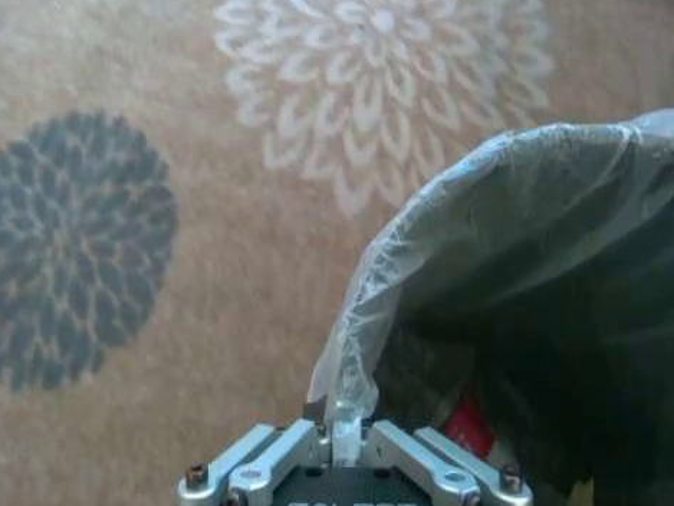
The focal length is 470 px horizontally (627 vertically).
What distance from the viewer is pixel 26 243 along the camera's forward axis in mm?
534

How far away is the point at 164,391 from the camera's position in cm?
49.9

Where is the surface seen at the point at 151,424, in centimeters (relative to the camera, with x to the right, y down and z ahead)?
(-19.8, 13.8, 48.7)

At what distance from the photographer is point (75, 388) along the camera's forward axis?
49.0cm

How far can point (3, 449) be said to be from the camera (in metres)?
0.46

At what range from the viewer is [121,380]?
498 millimetres

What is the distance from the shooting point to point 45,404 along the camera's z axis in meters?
0.48

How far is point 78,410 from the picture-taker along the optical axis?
1.586 feet

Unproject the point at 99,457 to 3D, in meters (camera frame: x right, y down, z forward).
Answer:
(-0.248, 0.160, 0.471)

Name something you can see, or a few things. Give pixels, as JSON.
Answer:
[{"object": "flowered carpet", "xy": [78, 197]}, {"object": "trash bin", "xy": [566, 341]}]

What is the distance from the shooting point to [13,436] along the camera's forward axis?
469 mm
